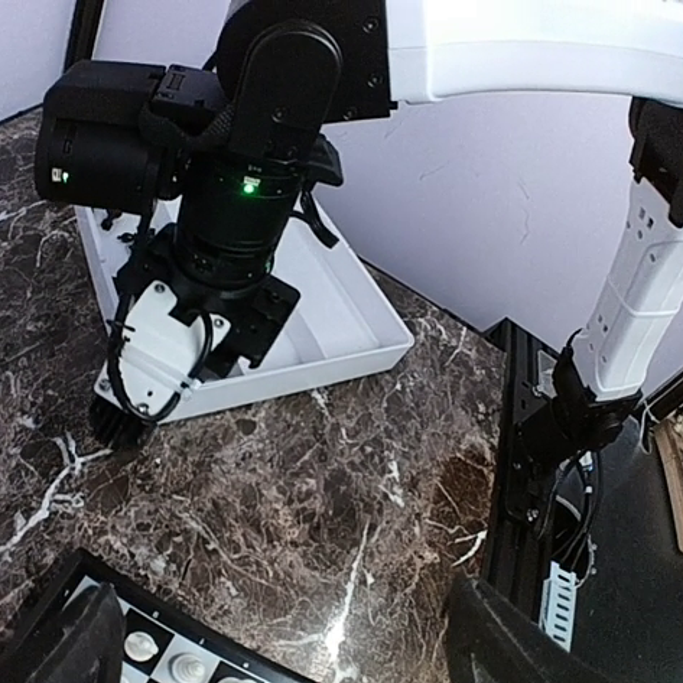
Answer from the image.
Along the approach direction, how far is the white tray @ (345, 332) past the fingertips?
Options: 22.3 cm | 38.9 cm
38.9 cm
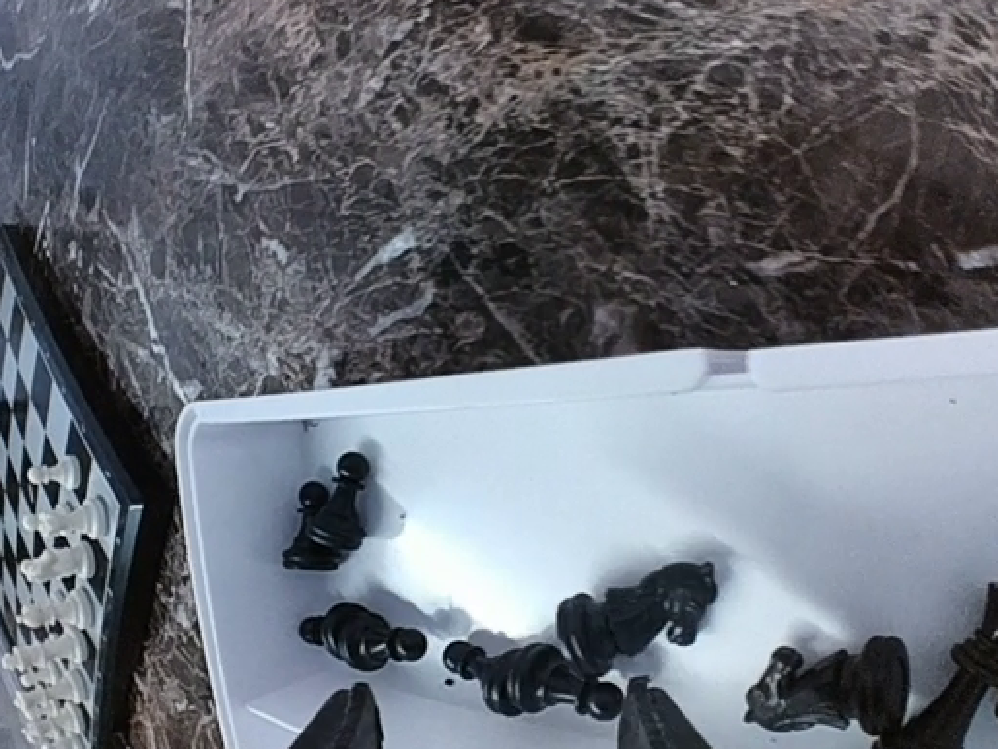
Along the approach direction, how far is the white tray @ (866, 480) past the fingertips?
Options: 10.0 cm | 4.9 cm | 2.4 cm | 1.2 cm
2.4 cm
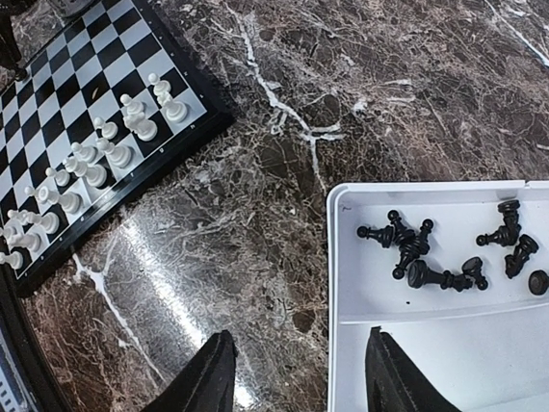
Along the approach direction, how far is the white tray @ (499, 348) past the fingertips?
Options: 5.5 cm | 2.7 cm
5.5 cm
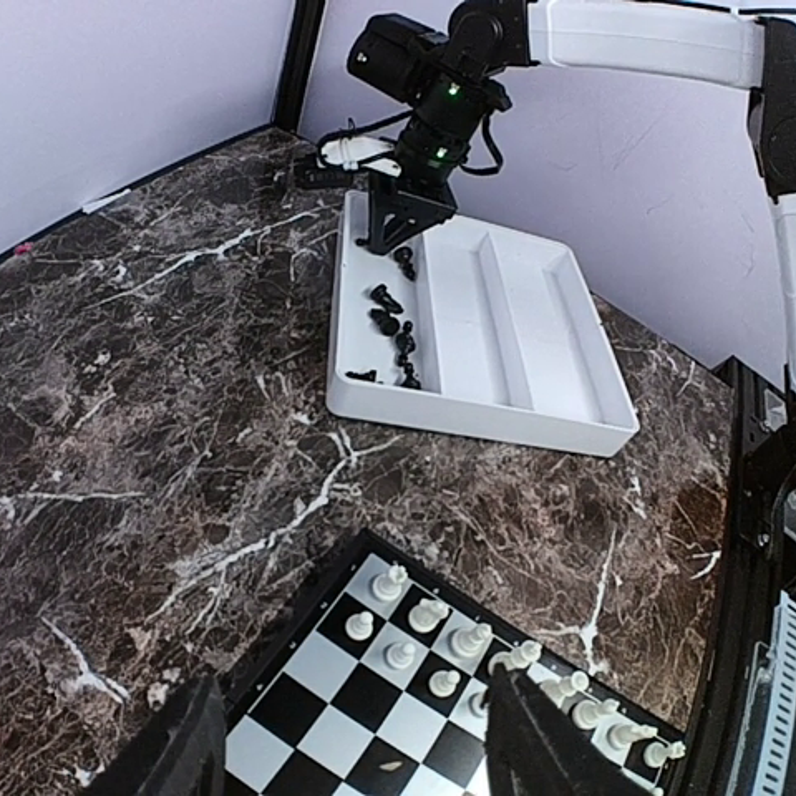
Along the approach direction, how far is the white tray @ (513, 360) past the fingertips?
Options: 22.8 cm | 12.9 cm | 71.1 cm | 40.2 cm
40.2 cm
